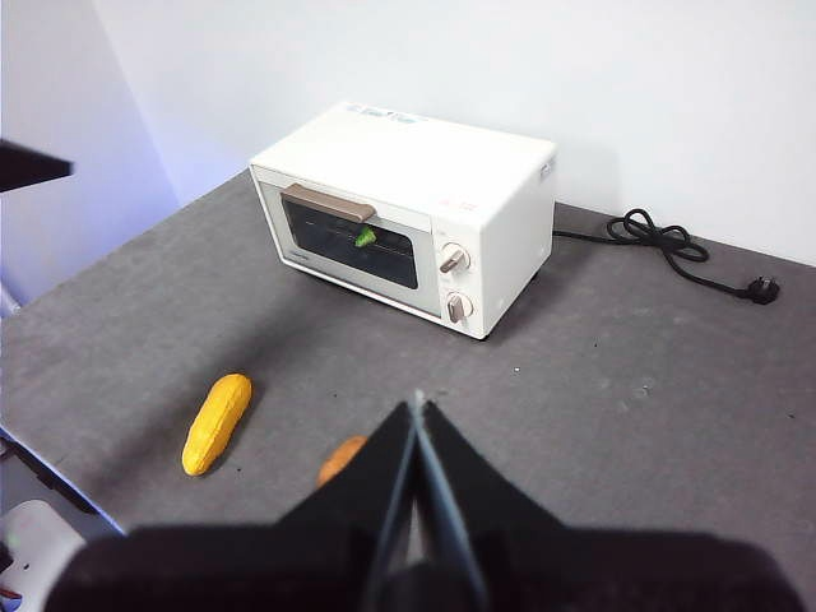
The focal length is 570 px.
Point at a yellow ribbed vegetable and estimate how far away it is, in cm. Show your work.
Pixel: (217, 421)
Edge pixels: (187, 474), (243, 374)
Apparent size = sqrt((243 - 187)^2 + (474 - 374)^2) = 115 px
Actual size: about 13.0 cm
Depth = focal length * actual size / apparent size = 570 * 13.0 / 115 = 64.4 cm
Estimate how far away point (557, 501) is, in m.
0.592
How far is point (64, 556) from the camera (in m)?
0.598
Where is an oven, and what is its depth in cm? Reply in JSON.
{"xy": [421, 160], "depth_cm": 72.8}
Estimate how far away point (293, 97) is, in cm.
116.3
